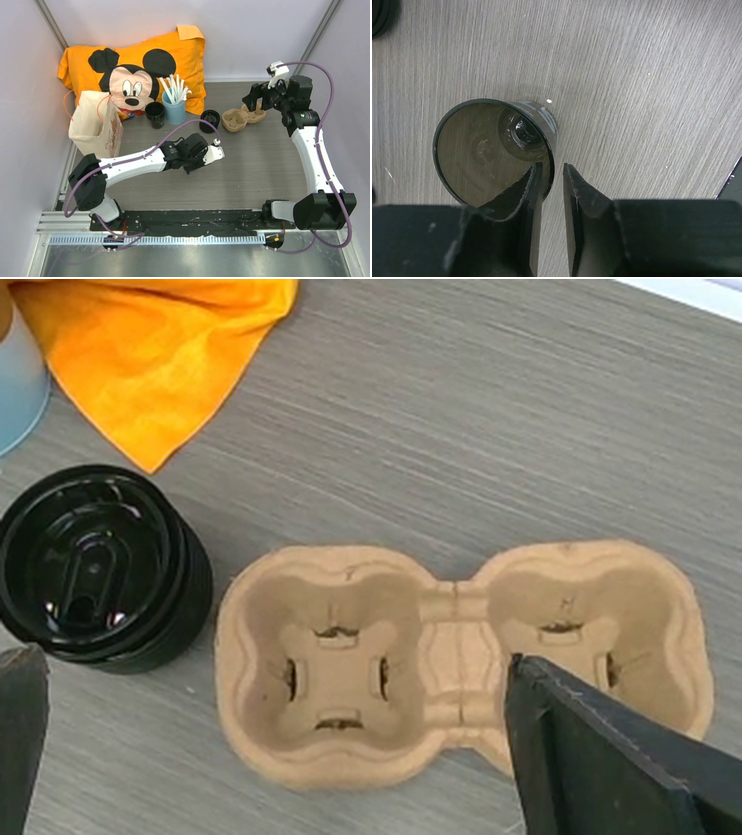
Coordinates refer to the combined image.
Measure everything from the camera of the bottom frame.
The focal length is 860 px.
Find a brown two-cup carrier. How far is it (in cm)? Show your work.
Location: (460, 656)
Edge pixels: (215, 670), (708, 659)
Apparent size = √((708 − 215)² + (670 − 659)²) = 493 px
True size ≈ 21.3 cm
Depth = focal length × true size ÷ apparent size = 860 × 21.3 ÷ 493 = 37.2 cm
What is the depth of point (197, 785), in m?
0.428
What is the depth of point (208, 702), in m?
0.442
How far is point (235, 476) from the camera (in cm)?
48.6
